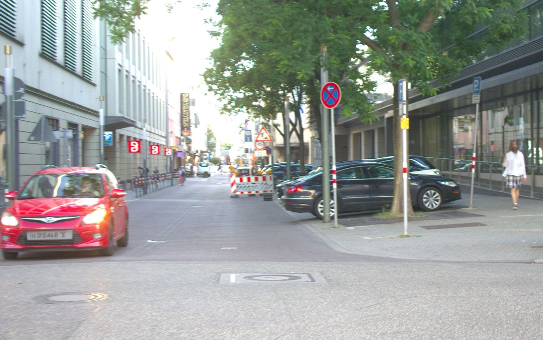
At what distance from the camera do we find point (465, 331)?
809 cm

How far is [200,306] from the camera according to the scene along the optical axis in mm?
9358

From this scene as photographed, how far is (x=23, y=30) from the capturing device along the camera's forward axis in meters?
32.1

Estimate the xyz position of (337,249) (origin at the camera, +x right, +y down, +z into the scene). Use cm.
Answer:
(118, 144, 1691)

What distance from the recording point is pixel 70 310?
9284 millimetres

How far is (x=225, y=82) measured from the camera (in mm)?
72847

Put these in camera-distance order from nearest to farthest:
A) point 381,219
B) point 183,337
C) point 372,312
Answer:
point 183,337 → point 372,312 → point 381,219

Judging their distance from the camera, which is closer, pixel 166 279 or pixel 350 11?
pixel 166 279

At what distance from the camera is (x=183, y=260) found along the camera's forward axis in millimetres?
14448

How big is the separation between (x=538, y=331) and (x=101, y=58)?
4395cm

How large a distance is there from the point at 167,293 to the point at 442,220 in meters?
12.0

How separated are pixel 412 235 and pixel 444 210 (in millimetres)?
7328

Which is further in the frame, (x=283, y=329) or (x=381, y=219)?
(x=381, y=219)

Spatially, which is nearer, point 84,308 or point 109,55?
point 84,308

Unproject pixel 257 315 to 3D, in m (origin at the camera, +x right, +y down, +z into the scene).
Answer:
(-0.11, 1.36, 8.92)

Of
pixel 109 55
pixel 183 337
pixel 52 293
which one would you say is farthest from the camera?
pixel 109 55

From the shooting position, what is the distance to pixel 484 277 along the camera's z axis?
12.0m

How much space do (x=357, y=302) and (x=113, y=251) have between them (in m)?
6.89

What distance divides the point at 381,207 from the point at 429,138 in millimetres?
27602

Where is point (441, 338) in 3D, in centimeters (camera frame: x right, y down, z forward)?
(139, 138, 783)

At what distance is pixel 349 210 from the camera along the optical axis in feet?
83.0

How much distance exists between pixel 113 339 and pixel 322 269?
5547 mm

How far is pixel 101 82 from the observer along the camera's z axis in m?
49.2
